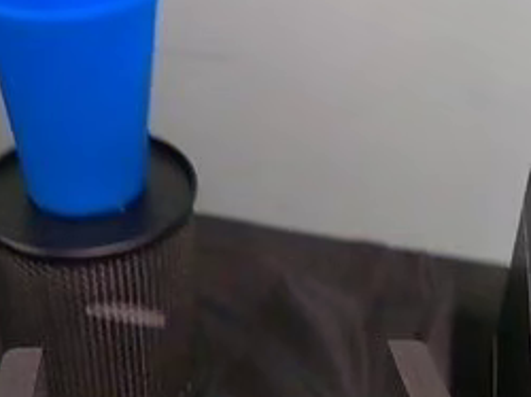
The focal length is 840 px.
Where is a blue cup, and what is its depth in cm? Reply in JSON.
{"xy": [66, 18], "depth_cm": 25.2}
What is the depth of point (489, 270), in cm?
41.0
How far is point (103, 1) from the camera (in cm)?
30.8
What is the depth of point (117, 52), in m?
0.26
